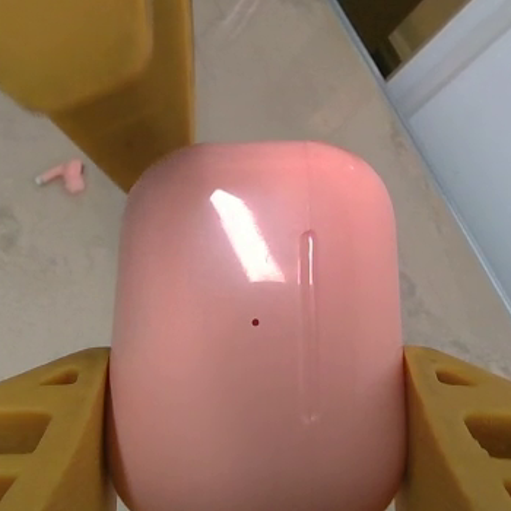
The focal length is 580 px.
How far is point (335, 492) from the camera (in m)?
0.076
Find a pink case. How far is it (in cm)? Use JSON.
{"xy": [256, 375], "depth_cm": 7.9}
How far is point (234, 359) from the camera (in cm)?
7.9
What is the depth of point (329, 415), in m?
0.077
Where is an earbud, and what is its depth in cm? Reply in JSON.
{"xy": [69, 171], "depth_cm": 38.1}
